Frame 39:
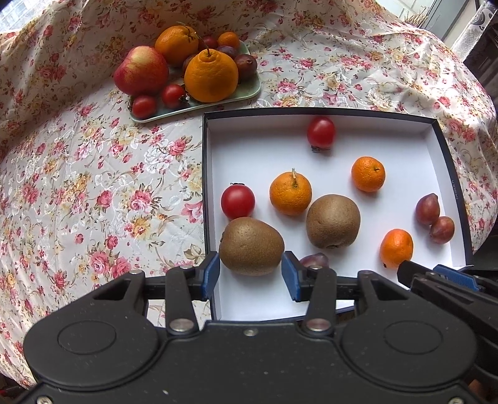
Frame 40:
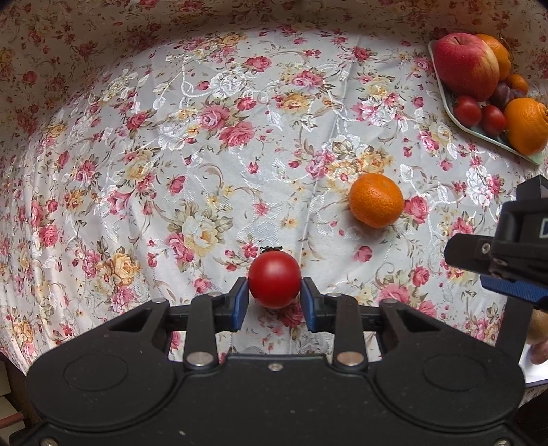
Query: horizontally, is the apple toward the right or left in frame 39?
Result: left
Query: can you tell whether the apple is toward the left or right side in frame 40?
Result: right
